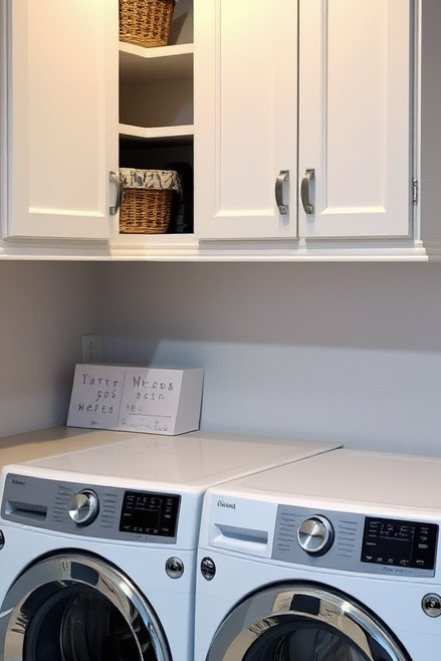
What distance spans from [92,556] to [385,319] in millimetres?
1082

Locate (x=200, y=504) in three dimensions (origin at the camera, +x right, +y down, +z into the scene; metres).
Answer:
(-0.04, 0.35, 2.39)

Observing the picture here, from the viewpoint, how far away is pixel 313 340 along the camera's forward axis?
127 inches

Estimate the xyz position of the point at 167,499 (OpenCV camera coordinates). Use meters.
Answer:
(-0.11, 0.34, 2.41)

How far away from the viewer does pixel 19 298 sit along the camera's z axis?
10.9 ft

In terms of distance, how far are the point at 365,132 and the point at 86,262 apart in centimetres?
118

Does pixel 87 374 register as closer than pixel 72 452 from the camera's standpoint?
No

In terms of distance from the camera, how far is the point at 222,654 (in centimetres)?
231

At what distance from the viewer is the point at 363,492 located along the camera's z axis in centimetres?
239

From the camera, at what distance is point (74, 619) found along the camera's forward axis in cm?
262

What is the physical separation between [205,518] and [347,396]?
916 millimetres

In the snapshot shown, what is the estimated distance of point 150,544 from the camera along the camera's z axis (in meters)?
2.40

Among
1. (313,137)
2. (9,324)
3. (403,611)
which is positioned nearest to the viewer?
(403,611)

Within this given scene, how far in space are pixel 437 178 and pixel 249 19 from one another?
593mm

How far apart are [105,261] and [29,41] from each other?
36.9 inches

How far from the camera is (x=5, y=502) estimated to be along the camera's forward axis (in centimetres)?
256

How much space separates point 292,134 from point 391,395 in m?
0.76

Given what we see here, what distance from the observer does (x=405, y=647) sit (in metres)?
2.13

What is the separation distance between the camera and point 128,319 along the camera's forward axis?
11.7 feet

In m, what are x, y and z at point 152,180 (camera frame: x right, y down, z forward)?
(-0.18, -0.39, 3.04)

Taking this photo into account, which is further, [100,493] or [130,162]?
[130,162]

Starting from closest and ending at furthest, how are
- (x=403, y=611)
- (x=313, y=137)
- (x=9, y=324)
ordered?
1. (x=403, y=611)
2. (x=313, y=137)
3. (x=9, y=324)

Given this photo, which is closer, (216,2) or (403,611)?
(403,611)
